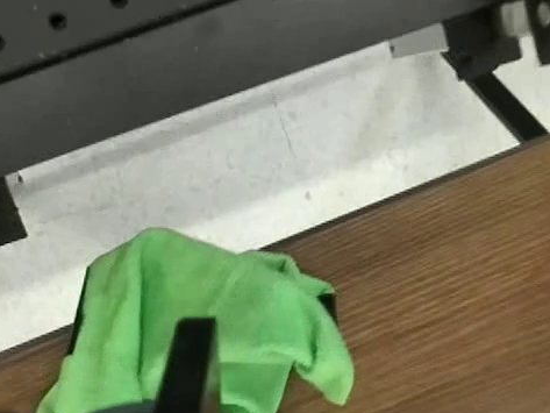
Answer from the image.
1. Is the distance from the camera to the spot at (69, 107) greater than the distance to the spot at (66, 343)?
[a] Yes
[b] No
b
2. Looking at this photo, what's the depth of the spot at (483, 134)?
[a] 116.9 cm
[b] 266.1 cm
[c] 401.7 cm
[d] 176.3 cm
a
3. How far apart are the spot at (348, 130) and the spot at (536, 339) in real space, point to point?
[a] 69.5 cm
[b] 380.3 cm
[c] 215.8 cm
[d] 122.4 cm
a
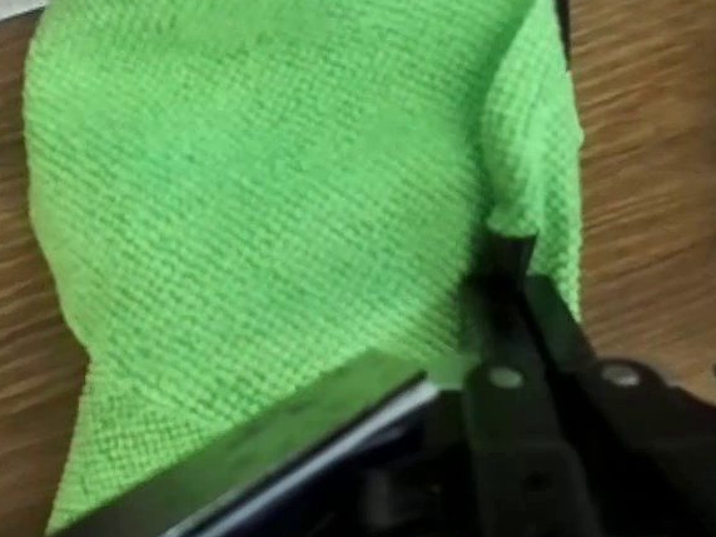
4. Is the distance from the camera to the spot at (597, 50) greater than the distance to the spot at (369, 122)?
[a] Yes
[b] No
a
5. Looking at this photo, what's the depth of the spot at (352, 422)?
[a] 11.2 cm
[b] 5.7 cm
[c] 22.0 cm
[d] 43.5 cm
a
6. How far apart are the spot at (352, 422) and the spot at (548, 162) in real space, point to point?
[a] 3.8 cm
[b] 14.3 cm
[c] 7.3 cm
[d] 27.9 cm
c
